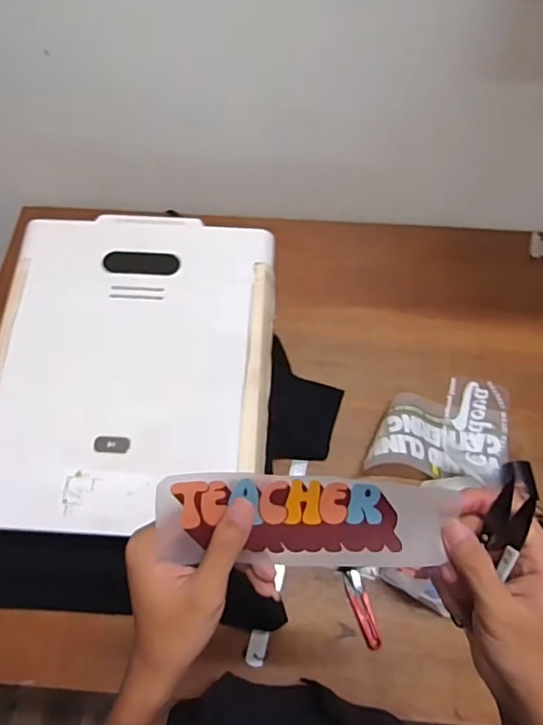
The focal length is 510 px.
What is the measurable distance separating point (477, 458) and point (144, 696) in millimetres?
717

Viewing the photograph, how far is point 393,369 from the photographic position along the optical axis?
95.3 cm

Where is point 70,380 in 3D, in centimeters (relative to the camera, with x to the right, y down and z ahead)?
(-28.9, 2.7, 72.1)

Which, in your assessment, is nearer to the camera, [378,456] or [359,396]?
[378,456]

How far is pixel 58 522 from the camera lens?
62.2 cm

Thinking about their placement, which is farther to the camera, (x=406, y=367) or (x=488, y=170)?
(x=488, y=170)

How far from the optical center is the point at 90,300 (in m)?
0.79

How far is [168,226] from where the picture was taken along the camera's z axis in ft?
2.79

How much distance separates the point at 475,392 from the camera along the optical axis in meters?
0.94

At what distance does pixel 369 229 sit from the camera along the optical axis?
1.17 m

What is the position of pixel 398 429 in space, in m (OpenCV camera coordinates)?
(0.204, 0.112, 0.842)

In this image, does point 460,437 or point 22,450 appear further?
point 460,437

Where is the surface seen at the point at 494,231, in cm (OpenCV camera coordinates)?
(46.7, -26.7, 116.5)

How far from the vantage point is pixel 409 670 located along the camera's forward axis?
2.319 ft

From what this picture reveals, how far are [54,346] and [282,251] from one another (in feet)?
1.84

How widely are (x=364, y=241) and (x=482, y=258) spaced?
9.33 inches

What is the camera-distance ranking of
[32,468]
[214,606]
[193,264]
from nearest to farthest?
[214,606] → [32,468] → [193,264]

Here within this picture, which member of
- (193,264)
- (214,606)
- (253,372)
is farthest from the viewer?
(193,264)

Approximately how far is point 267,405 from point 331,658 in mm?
380

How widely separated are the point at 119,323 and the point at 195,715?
538 millimetres

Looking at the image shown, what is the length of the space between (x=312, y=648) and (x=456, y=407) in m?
0.48

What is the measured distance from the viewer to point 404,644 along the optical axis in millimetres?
728

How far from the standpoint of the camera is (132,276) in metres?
0.81
